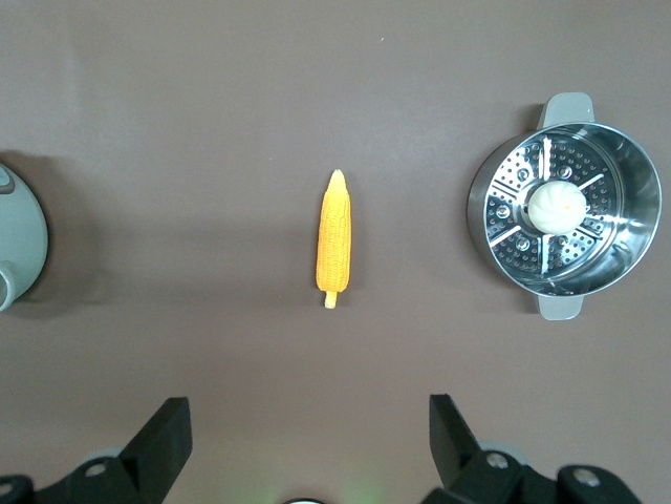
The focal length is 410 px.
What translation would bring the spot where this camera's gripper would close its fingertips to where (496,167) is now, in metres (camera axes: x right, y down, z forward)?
(0.220, -0.174, 0.372)

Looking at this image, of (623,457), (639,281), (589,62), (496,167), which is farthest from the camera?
(623,457)

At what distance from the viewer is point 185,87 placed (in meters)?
0.59

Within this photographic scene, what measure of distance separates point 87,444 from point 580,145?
937 millimetres

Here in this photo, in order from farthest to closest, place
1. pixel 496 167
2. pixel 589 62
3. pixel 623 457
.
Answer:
pixel 623 457, pixel 589 62, pixel 496 167

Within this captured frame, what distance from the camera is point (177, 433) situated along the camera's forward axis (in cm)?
13.9

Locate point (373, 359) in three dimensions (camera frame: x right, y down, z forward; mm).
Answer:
(58, 173, 663)

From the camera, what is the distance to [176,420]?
13.7 centimetres

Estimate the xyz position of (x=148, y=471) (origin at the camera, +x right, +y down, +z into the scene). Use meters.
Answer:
(-0.055, 0.063, 0.116)

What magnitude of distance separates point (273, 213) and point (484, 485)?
0.56m

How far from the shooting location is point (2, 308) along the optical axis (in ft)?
1.77

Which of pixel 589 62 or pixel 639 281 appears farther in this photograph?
pixel 639 281

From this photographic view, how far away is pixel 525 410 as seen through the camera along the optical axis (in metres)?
0.67

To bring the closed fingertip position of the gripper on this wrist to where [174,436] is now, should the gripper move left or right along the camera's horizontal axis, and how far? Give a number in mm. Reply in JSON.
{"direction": "left", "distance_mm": 44}

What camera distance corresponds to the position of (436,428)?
0.14 metres

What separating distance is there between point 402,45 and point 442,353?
473mm

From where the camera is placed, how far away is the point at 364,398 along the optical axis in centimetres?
67.5

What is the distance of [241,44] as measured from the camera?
580mm

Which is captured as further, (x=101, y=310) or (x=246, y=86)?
(x=101, y=310)

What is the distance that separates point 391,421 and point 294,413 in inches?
6.50

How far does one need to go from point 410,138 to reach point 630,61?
32.6cm

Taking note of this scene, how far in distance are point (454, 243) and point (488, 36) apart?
29.9 centimetres

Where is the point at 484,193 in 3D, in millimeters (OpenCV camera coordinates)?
(197, -80, 543)

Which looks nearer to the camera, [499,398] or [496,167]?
[496,167]

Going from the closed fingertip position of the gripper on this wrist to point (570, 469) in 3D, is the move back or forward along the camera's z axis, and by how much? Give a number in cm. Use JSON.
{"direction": "back", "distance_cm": 6.5}

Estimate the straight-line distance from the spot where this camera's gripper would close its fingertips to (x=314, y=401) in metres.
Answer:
0.55

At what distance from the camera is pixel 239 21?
1.883 feet
